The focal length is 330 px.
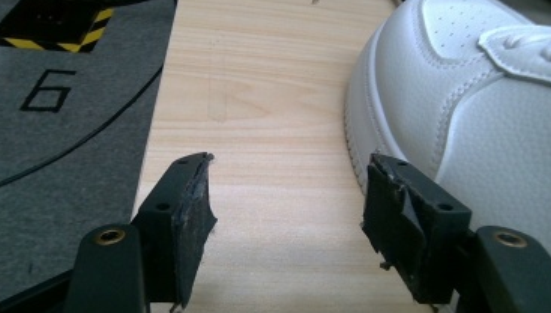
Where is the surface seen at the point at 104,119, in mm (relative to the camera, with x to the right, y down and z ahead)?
(-537, -115, 997)

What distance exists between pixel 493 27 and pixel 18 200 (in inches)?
39.21

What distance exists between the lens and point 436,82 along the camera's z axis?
0.130m

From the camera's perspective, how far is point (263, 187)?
0.148 meters

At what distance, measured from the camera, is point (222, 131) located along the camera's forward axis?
6.51 inches

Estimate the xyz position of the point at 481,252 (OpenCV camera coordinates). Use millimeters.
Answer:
(40, 19, 65)

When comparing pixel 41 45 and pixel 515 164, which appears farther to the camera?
pixel 41 45

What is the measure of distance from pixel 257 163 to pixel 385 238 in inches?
3.12

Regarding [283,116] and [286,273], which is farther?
[283,116]

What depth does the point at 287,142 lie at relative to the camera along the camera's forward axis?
0.168 m

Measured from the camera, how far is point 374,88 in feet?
0.521

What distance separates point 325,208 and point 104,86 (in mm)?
1152

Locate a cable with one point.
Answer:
(57, 157)

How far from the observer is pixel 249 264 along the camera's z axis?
4.87 inches

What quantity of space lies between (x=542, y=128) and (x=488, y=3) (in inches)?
4.13

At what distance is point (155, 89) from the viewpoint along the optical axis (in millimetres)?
1123

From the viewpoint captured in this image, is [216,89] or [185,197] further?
[216,89]

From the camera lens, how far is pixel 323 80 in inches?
8.19
